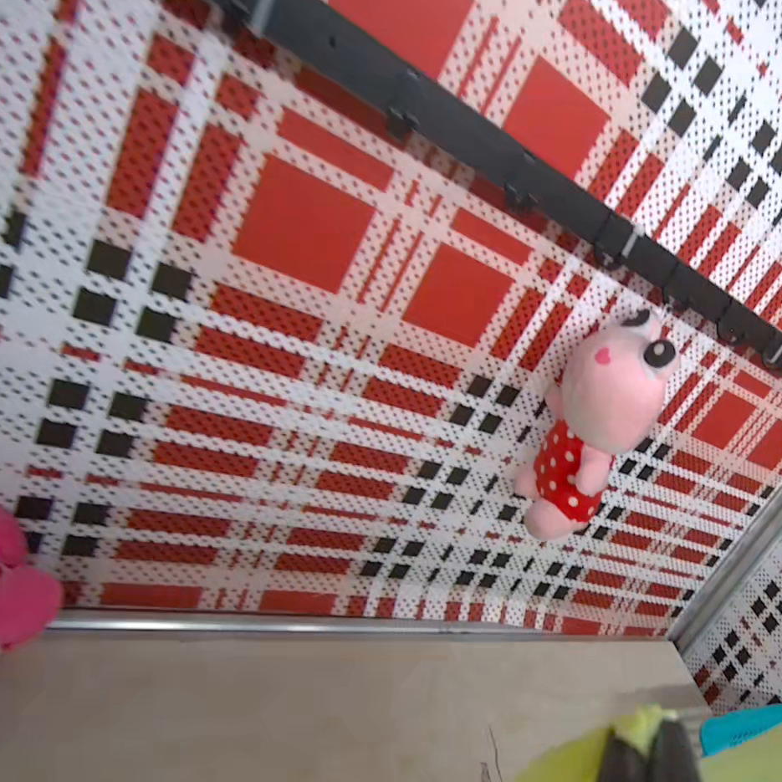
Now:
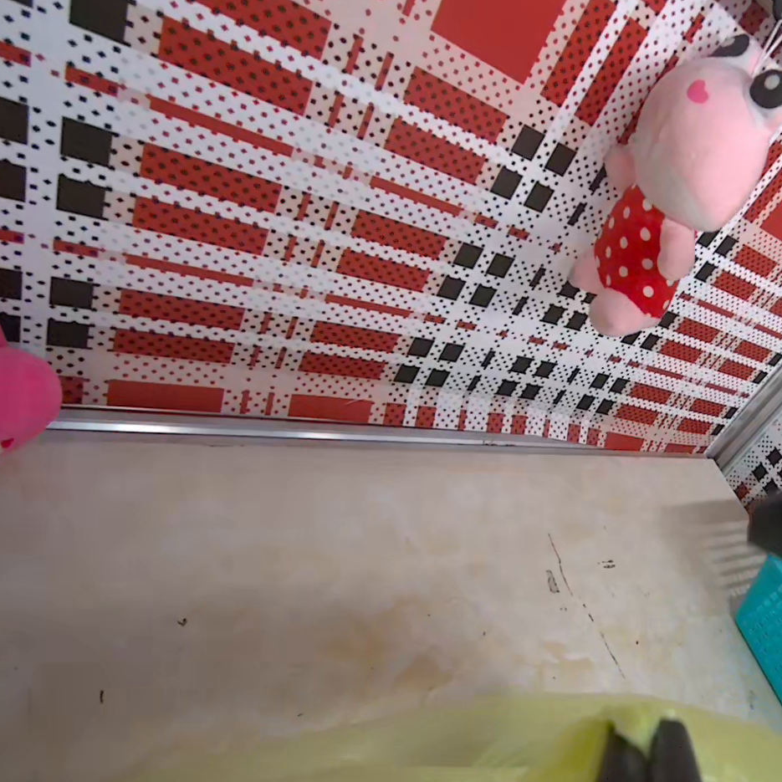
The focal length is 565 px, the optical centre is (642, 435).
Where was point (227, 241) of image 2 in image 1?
[225, 469]
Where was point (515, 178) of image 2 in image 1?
[469, 411]
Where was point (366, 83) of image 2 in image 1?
[349, 355]
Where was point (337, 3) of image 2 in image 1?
[330, 309]
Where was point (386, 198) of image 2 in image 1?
[360, 431]
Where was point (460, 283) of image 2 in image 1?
[422, 492]
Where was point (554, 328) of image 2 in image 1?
[508, 524]
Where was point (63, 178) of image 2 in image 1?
[105, 431]
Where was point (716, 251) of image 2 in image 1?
[653, 455]
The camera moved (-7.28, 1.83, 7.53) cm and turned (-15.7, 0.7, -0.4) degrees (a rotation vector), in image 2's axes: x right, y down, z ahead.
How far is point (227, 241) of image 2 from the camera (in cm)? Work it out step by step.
Same point in image 1: (225, 469)
Lens distortion: small, but non-square pixels can throw off triangulation
Estimated depth ≈ 37.4 cm
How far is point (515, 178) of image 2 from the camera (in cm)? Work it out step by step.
Same point in image 1: (469, 411)
Lens distortion: small, but non-square pixels can throw off triangulation
Estimated depth ≈ 43.5 cm
